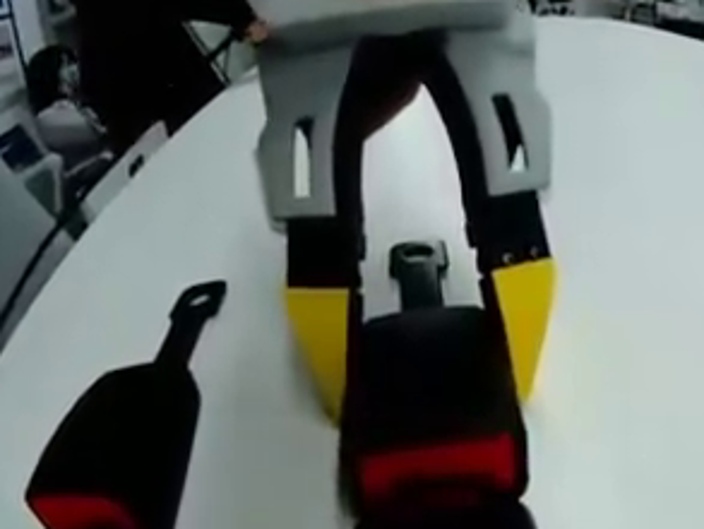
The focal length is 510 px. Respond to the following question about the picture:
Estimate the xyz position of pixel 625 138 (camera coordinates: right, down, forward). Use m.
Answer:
(0.219, -0.115, 0.370)

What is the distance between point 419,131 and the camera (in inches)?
17.43

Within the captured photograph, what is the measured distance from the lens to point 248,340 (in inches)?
8.82

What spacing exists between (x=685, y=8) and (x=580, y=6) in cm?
121.5

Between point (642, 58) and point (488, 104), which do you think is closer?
point (488, 104)

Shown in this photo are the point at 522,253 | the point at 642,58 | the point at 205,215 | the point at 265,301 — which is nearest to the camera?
the point at 522,253

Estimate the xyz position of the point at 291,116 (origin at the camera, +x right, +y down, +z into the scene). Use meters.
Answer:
(-0.020, -0.049, 0.161)

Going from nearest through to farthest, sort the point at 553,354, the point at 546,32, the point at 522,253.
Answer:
1. the point at 522,253
2. the point at 553,354
3. the point at 546,32

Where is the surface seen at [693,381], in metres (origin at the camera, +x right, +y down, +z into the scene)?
(0.123, 0.038, 0.150)

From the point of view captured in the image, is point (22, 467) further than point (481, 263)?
Yes

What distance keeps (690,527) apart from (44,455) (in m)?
0.208

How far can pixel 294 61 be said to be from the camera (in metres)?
0.156

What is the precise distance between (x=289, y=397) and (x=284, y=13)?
5.25 inches

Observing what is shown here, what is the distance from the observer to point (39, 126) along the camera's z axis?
1.603 meters

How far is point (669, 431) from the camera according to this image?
0.135 meters

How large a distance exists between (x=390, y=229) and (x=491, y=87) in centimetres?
14.1

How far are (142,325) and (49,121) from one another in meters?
1.790

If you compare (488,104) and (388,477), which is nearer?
(388,477)

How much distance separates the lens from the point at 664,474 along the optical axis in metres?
0.122

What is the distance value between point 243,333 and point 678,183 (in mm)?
286

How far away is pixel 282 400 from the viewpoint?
18.7cm

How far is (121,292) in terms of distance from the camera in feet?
0.972

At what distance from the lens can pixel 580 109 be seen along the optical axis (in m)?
0.453
